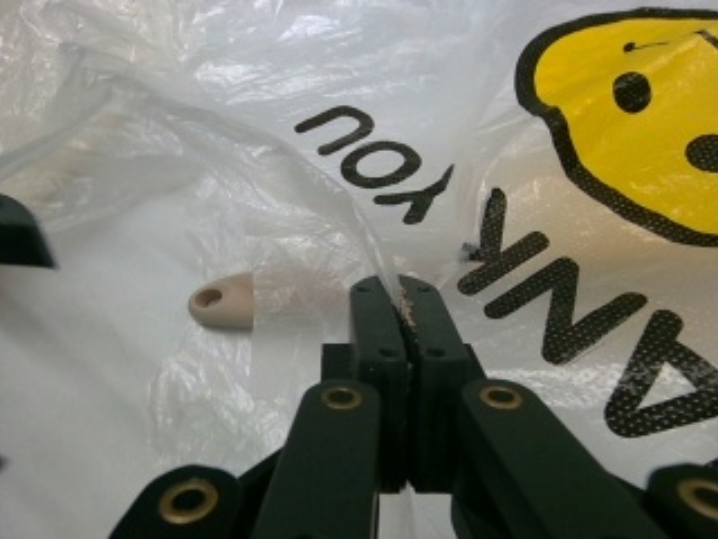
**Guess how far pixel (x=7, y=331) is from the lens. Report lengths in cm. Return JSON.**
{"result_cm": 22.2}

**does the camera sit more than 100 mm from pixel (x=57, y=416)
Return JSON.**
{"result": true}

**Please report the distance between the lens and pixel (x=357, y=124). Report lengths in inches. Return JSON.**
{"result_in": 9.4}

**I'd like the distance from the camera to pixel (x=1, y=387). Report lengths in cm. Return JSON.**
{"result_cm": 21.0}

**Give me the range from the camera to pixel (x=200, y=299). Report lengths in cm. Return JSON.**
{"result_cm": 20.0}

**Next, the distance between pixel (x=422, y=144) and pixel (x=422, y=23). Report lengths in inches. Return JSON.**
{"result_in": 3.3}

